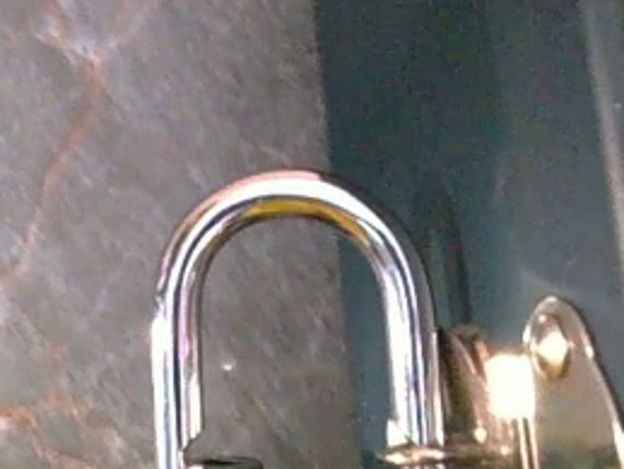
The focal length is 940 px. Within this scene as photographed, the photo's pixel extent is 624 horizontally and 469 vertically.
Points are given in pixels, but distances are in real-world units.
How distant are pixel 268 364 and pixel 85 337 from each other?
25 millimetres

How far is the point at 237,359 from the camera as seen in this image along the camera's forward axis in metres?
0.129

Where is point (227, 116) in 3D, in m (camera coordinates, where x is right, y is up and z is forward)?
(-0.012, 0.017, 0.135)

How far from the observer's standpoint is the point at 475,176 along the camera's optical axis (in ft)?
0.285

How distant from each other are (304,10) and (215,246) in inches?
2.40

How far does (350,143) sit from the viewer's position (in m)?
0.127

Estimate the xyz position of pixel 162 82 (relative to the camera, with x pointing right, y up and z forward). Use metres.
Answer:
(-0.022, 0.022, 0.134)

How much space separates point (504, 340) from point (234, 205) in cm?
2.8

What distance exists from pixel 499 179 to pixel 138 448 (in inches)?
2.57

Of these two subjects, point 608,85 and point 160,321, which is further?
point 160,321

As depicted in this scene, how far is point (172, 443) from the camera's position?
0.289ft

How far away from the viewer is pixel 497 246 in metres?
0.083

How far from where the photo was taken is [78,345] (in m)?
0.124

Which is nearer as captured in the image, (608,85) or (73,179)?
(608,85)

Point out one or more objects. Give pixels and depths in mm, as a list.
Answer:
- tiny near-black padlock [174, 340]: 90 mm
- brass hasp [567, 462]: 72 mm

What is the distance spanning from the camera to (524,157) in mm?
78

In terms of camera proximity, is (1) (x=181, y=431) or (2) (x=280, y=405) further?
(2) (x=280, y=405)

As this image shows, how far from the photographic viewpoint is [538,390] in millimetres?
77
